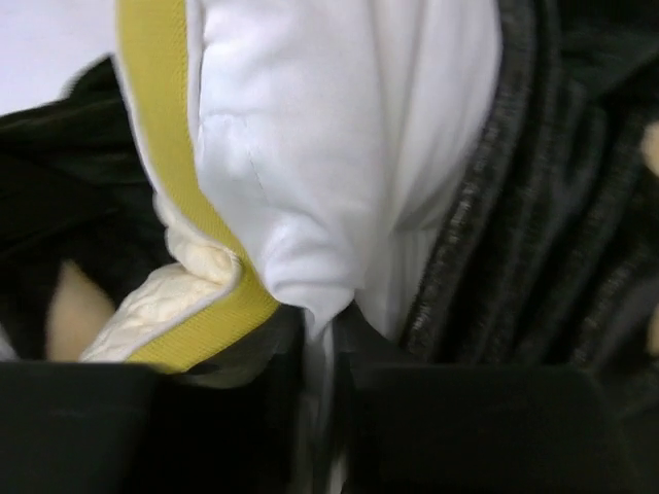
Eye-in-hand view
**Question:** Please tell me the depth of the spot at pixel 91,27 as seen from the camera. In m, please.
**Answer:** 0.326 m

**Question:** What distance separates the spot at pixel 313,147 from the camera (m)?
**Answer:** 0.108 m

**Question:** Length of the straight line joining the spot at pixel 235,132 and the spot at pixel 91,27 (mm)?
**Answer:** 314 mm

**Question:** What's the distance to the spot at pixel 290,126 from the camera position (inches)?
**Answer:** 4.2 in

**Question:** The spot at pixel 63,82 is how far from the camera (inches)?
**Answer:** 13.0 in

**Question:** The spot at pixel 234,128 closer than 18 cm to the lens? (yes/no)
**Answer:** yes

